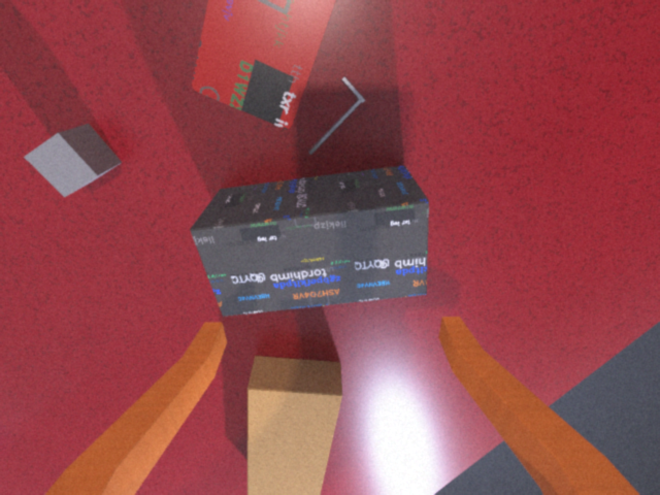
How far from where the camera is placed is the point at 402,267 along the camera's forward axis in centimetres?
16.8

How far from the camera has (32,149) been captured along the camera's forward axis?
0.620 feet

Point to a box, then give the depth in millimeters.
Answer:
[316,241], 159 millimeters

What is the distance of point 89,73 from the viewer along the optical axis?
0.559 ft

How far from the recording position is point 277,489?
32.3 centimetres

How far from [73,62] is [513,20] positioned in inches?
8.50

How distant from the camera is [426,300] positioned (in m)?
0.248

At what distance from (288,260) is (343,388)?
18.1 centimetres

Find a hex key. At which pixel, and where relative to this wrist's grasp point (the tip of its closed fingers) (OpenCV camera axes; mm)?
(342, 117), offset (6, -100, 58)

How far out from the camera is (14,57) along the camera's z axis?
166 millimetres

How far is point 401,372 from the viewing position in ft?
0.945

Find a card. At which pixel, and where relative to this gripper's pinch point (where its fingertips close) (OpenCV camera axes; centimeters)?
[260, 54], offset (-3.5, -12.5, 4.4)

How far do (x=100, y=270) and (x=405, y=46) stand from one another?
23.5 centimetres

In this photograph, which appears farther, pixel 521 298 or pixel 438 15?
pixel 521 298

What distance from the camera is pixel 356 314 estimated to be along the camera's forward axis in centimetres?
25.4

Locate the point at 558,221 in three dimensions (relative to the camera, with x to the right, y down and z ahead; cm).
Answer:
(14.7, -1.7, 21.6)

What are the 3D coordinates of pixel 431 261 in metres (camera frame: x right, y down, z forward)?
(0.070, 0.010, 0.231)

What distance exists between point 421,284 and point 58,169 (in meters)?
0.193

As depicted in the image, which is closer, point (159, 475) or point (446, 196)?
point (446, 196)

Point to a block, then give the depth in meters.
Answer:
[73, 159], 0.168 meters
